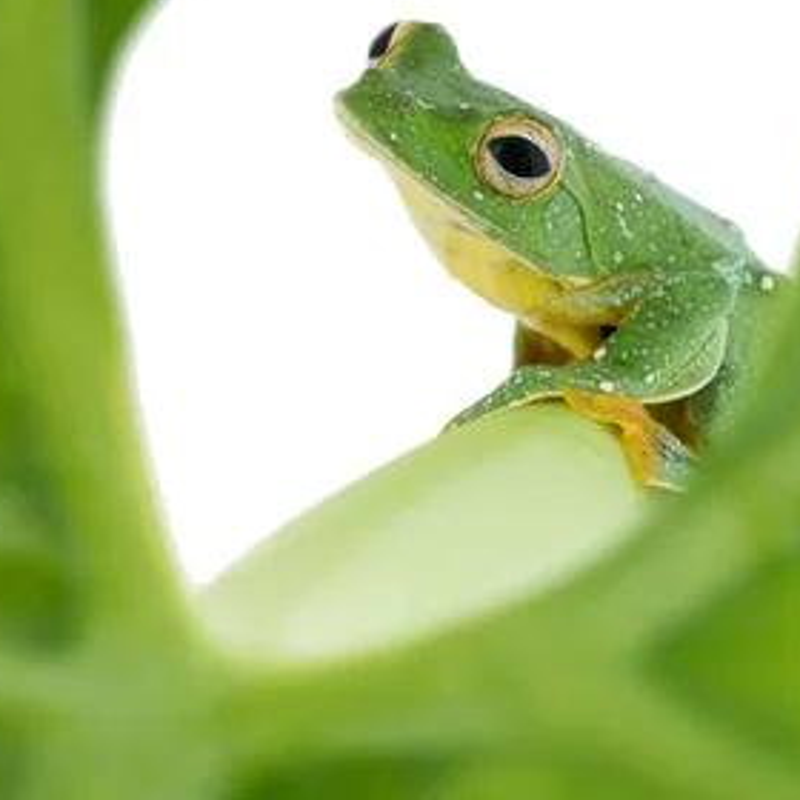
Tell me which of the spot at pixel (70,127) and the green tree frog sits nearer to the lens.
The spot at pixel (70,127)
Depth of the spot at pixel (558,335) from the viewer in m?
Roughly 0.277 m
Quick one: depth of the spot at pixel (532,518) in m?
Roughly 0.161 m
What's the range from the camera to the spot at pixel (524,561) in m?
Roughly 0.157 m
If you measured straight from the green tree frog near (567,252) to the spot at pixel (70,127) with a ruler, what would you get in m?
Roughly 0.135 m
